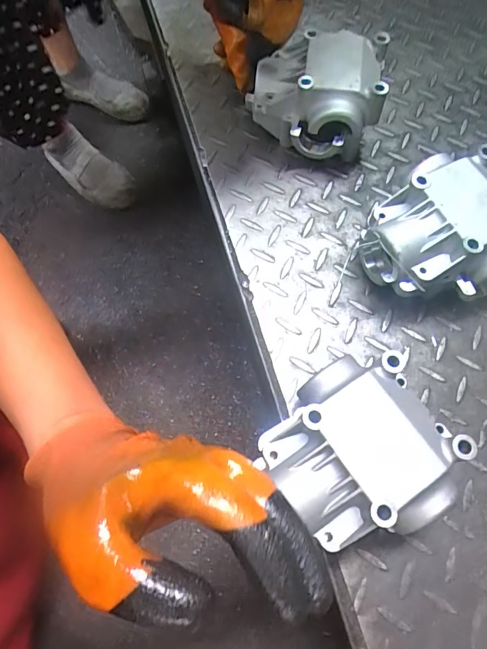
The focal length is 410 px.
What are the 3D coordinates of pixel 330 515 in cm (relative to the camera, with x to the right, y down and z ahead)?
(6.4, 14.1, 30.3)

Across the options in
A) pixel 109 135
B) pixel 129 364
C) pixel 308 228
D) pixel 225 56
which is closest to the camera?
pixel 308 228

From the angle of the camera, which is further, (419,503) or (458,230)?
(458,230)

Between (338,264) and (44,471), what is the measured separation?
0.350 m

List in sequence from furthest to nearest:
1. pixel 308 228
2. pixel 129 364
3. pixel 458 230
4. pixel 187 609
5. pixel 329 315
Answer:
pixel 129 364
pixel 308 228
pixel 329 315
pixel 458 230
pixel 187 609

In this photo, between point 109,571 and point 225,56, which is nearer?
point 109,571

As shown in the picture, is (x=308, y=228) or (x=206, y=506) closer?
(x=206, y=506)

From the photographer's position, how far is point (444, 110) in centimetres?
54.6

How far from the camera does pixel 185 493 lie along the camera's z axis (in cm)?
19.9

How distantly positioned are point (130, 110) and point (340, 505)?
90.3 centimetres

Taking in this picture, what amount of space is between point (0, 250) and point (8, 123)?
482 mm

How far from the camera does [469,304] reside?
1.441 feet

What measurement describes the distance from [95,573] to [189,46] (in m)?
0.685

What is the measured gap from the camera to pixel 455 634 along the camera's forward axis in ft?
1.082

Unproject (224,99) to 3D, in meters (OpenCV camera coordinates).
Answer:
(-0.027, -0.318, 0.581)

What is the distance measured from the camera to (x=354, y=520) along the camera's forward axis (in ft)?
1.016

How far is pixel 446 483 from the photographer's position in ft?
0.995

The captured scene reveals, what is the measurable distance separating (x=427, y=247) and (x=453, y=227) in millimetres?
28

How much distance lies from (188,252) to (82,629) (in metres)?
0.596

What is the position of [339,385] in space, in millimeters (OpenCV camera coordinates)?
(77, 49, 329)

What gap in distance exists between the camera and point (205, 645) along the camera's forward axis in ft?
1.743

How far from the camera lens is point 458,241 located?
0.382 metres

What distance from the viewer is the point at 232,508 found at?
200 millimetres
